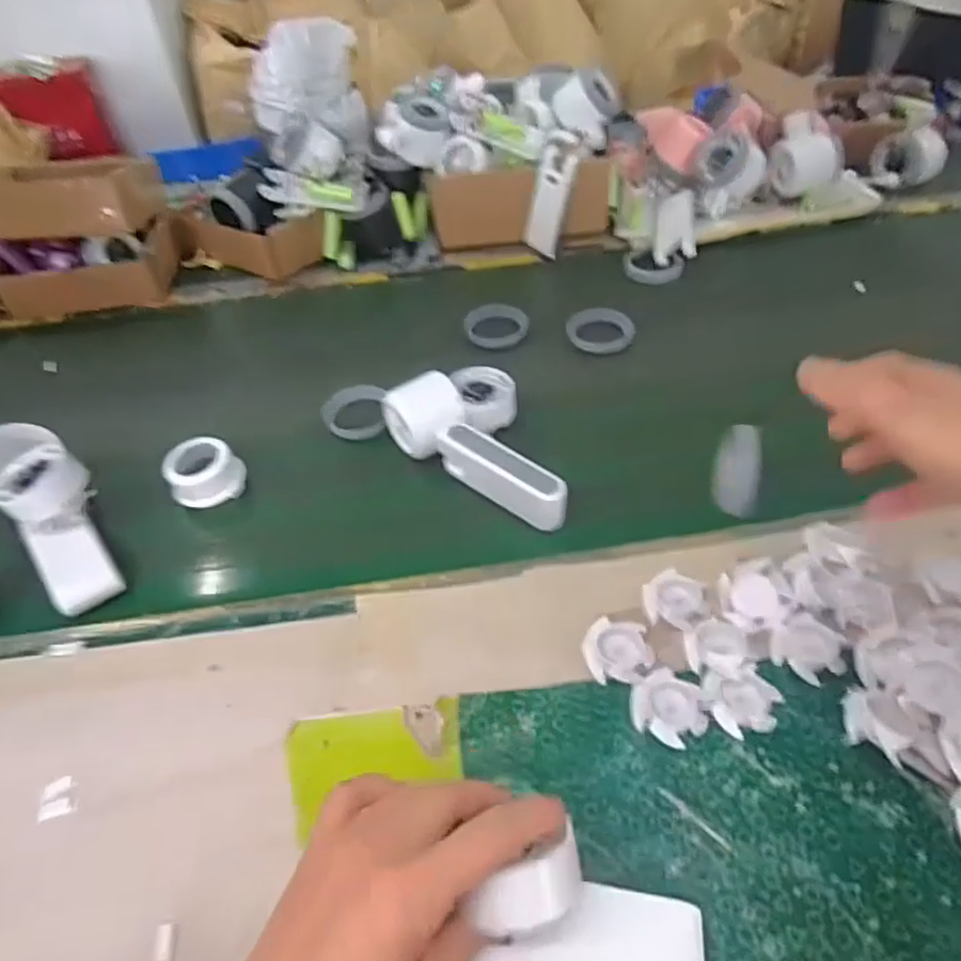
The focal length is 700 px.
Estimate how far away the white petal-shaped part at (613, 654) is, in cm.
40.8
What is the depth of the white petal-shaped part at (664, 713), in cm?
38.5
